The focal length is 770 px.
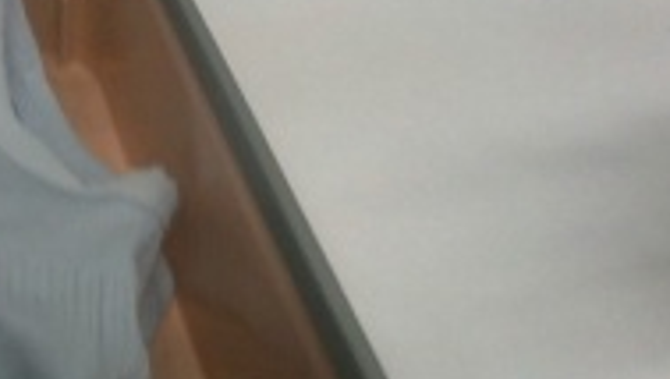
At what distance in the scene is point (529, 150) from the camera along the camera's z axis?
13.42 inches

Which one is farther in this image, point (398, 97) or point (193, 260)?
point (398, 97)

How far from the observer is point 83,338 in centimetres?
17.2

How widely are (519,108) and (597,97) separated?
4.5 cm

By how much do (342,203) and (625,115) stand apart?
15.7 centimetres

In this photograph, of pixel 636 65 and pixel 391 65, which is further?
pixel 636 65

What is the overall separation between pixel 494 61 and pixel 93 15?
19.2 centimetres

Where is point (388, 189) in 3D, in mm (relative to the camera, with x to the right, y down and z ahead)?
(20, 0, 307)

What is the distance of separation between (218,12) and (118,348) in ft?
0.715

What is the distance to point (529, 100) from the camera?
0.363m

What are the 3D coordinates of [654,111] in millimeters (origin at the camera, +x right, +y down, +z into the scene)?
(149, -37, 380)

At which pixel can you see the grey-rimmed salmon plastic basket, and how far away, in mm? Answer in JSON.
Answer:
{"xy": [278, 235], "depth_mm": 177}

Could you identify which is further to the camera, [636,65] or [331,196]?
[636,65]

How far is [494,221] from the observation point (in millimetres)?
309

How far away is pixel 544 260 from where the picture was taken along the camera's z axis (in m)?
0.301

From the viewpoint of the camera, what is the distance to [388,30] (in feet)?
1.233

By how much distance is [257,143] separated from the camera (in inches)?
7.32

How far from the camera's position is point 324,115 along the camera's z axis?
0.326m
